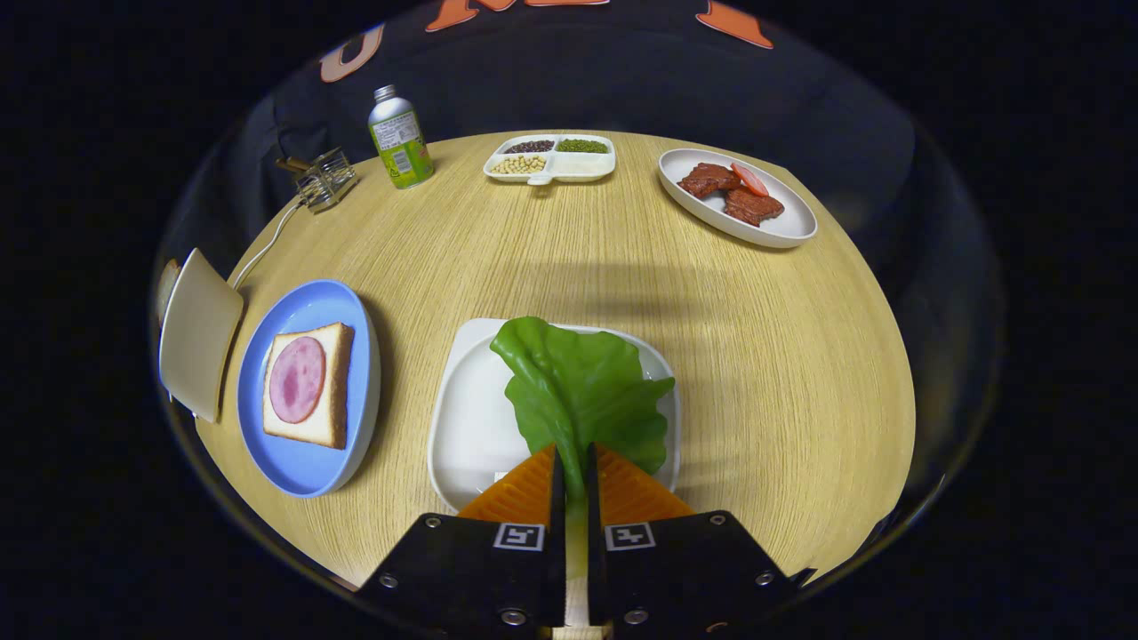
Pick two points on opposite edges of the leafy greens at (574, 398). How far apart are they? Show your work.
True size ≈ 7.5 cm
Endpoints: (516, 418), (644, 376)
Size in pixels = sqrt((644 - 516)^2 + (418 - 376)^2) = 135 px
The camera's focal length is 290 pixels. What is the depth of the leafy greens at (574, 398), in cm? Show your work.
Depth = focal length * true size / size in pixels = 290 * 7.5 / 135 = 16.1 cm
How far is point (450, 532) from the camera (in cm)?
5.8
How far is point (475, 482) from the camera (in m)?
0.141
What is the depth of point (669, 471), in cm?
13.9
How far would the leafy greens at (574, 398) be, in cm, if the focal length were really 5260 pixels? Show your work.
Depth = focal length * true size / size in pixels = 5260 * 7.5 / 135 = 292.2 cm
